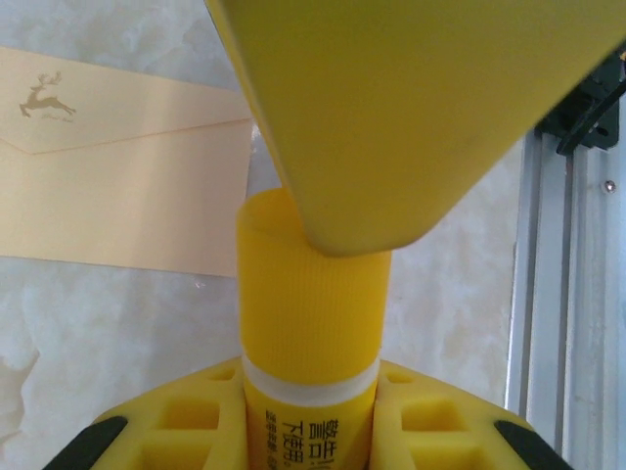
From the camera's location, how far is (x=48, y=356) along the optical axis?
0.601 ft

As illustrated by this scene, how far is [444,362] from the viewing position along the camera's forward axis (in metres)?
0.235

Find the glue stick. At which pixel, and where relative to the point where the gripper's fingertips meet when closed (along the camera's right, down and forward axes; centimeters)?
(311, 322), offset (0.0, -2.3, -4.1)

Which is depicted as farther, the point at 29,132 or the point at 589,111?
the point at 589,111

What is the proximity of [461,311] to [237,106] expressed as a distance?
0.616ft

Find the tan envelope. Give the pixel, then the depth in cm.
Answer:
[116, 185], 20.3 cm

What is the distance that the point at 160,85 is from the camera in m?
0.218

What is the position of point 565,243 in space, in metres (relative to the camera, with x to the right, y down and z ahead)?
(0.186, 0.004, 0.274)

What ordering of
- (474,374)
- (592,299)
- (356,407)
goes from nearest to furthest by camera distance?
(356,407) < (474,374) < (592,299)

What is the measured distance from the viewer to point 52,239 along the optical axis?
0.192 metres

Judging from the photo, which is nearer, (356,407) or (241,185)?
(356,407)

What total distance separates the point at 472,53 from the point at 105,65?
0.236m

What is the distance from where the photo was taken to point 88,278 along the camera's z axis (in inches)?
7.62

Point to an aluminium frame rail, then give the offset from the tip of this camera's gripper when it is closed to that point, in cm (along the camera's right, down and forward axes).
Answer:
[561,295], offset (17.7, 0.5, 17.1)

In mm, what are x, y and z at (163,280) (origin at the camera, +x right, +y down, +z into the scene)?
(-75, 22, 202)

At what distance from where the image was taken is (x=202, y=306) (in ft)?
0.673

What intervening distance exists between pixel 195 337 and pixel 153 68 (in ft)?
0.505

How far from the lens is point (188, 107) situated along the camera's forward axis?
0.721ft

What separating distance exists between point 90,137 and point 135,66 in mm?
50

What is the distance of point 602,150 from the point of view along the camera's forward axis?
0.974 feet
